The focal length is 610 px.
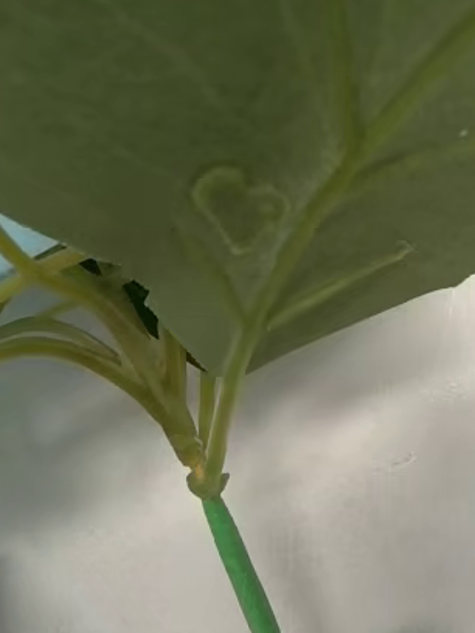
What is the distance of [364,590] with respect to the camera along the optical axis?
11.8cm

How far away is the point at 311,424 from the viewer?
119 millimetres

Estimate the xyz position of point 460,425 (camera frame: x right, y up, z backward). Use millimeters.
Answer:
(45, -22, -123)

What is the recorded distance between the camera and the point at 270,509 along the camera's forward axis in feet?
0.38

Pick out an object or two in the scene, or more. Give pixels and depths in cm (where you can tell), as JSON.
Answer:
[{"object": "green stem", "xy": [247, 590], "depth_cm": 11.5}, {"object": "big leaf", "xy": [247, 14]}]

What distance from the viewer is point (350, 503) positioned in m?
0.12

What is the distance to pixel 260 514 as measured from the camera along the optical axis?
0.12 m

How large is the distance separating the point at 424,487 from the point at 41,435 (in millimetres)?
74

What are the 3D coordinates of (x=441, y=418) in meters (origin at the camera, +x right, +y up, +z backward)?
(0.041, -0.020, -0.122)

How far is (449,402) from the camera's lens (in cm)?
12.3

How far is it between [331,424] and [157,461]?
3.4cm

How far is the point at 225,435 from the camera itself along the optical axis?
11.6cm

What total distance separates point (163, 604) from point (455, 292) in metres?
0.08

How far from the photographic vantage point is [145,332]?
110 mm
